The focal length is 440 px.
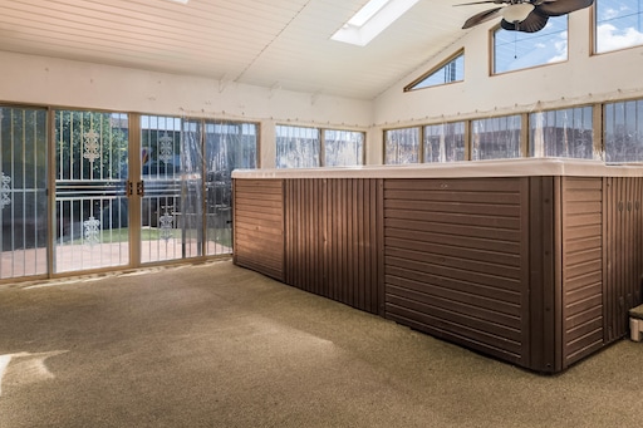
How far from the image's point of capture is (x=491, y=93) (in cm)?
580

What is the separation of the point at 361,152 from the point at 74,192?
4.42 metres

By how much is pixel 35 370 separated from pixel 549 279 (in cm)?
286

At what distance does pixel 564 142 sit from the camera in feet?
17.0

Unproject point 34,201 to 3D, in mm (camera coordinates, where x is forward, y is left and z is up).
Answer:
(4808, 3104, 142)

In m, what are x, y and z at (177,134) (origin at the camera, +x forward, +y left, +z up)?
(5.69, 1.86, 1.03)

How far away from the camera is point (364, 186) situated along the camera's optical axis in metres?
3.46

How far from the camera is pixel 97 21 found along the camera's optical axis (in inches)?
169

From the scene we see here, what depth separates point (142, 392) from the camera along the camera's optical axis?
2235 mm

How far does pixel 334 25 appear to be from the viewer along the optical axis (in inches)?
204

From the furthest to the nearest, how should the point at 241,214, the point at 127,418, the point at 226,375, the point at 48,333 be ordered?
1. the point at 241,214
2. the point at 48,333
3. the point at 226,375
4. the point at 127,418

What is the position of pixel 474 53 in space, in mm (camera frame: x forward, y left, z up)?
(5986, -2139, 2253)

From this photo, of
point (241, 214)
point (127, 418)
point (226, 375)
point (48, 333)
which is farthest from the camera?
point (241, 214)

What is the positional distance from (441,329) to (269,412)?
133 centimetres

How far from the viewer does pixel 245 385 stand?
7.48 feet

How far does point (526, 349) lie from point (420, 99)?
5015mm

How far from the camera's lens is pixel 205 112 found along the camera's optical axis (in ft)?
19.2

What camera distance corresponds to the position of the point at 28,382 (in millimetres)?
2370

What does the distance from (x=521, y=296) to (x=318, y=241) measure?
2.02 metres

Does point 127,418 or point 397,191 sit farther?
point 397,191

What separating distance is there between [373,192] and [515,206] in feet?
3.92

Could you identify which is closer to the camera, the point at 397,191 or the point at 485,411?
the point at 485,411
